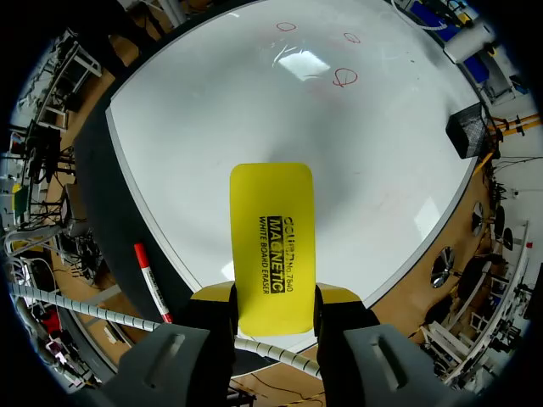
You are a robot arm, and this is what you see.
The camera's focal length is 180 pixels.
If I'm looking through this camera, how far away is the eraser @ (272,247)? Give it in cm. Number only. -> 9.1
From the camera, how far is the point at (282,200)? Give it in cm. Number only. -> 9.5
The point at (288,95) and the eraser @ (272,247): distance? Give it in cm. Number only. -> 19.6
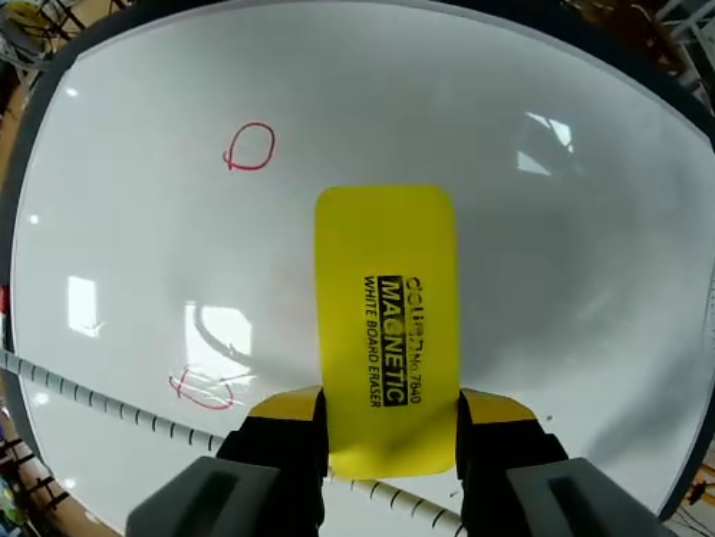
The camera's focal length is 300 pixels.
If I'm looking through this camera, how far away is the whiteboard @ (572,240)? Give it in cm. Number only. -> 15.9
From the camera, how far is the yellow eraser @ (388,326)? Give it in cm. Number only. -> 9.2
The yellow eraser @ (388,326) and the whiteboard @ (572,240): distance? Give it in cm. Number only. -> 14.9
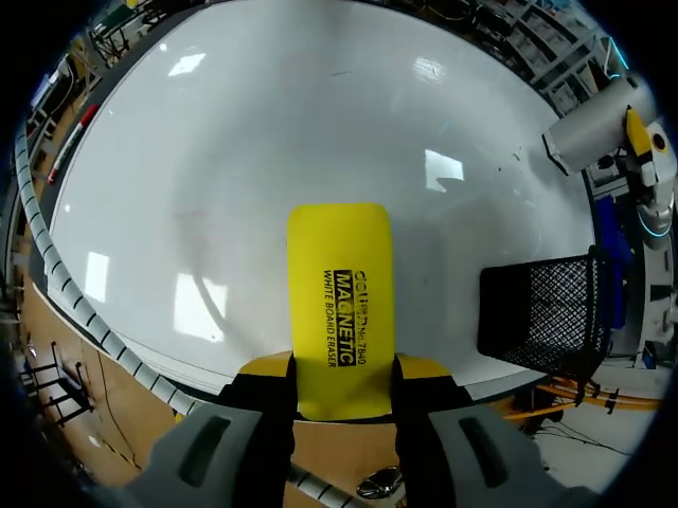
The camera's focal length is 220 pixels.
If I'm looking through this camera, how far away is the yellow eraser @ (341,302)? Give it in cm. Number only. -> 9.0
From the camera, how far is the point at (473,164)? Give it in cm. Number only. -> 16.7
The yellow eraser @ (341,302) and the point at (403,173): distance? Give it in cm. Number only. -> 11.1
